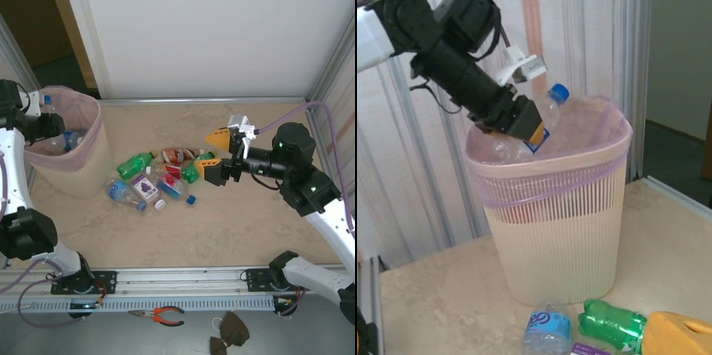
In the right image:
Moving straight along its axis, the tool tip reaches the level of the bin at pixel [555, 241] after 35.5 centimetres.
The left/right displacement of the bin at pixel [555, 241] relative to the tool tip is 8.1 centimetres to the right.
